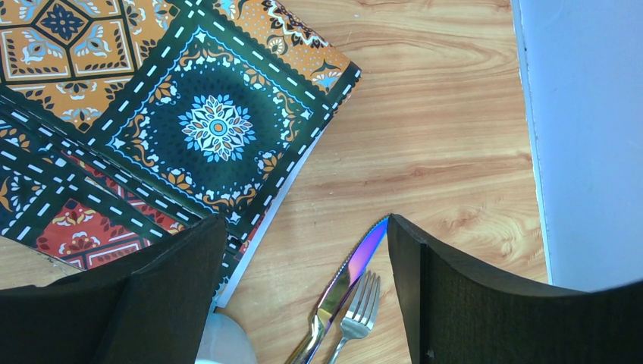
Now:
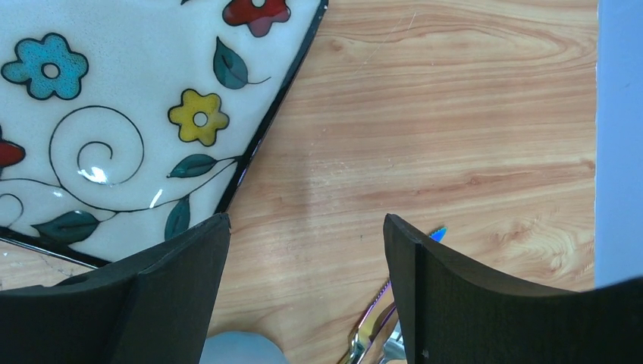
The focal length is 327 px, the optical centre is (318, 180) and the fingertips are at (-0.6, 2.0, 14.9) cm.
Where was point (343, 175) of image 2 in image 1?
[295, 168]
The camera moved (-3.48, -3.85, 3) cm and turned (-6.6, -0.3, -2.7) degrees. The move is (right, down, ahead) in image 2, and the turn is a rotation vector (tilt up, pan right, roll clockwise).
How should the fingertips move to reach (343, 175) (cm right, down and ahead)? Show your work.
In image 1: (295, 168)
Lens distortion: small
Corrected for the turn = (295, 168) rotated by (6.6, 0.3, 2.7) degrees = (298, 129)
Shift in y = 129 - 175 = -46 px
Pixels from centre = 129 - 180 = -51 px
Depth = (focal length · move down - pixels from centre · move ahead) / shift = (327 · (-3.85) - (-51) · 3) / (-46) = (-1258.95 - (-153)) / (-46) = -1105.95 / (-46) = 24.0 cm
Right of the camera = (x - centre x) · depth / focal length = (343 - 318) · 24.0 / 327 = 1.8 cm
Down from the camera = (y - centre y) · depth / focal length = (175 - 180) · 24.0 / 327 = -0.4 cm
From the fingertips = (right, down, depth) - fingertips = (1.8, -0.4, 24.0) - (-0.6, 2.0, 14.9) = (2.4, -2.4, 9.1) cm
Would closing now pinch that exact spot? no
